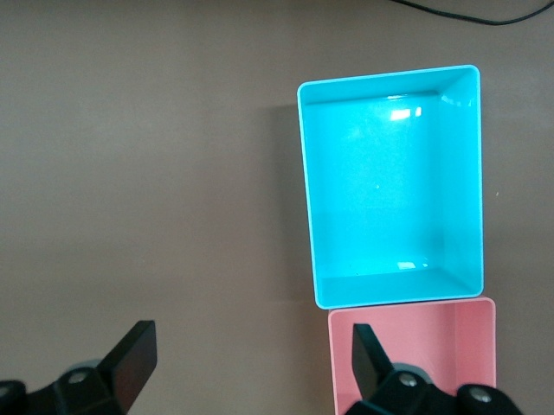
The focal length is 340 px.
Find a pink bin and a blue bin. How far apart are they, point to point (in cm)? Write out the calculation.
Pink bin: at (445, 337), depth ~ 58.2 cm
Blue bin: at (391, 140), depth ~ 54.0 cm
Difference across the image ~ 35.4 cm
Depth difference = 58.2 - 54.0 = 4.2 cm
Distance = sqrt(difference across the image**2 + depth difference**2) = sqrt(35.4**2 + 4.2**2) = 35.6 cm
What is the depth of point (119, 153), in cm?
56.1
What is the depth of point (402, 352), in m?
0.590
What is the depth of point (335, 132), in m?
0.542
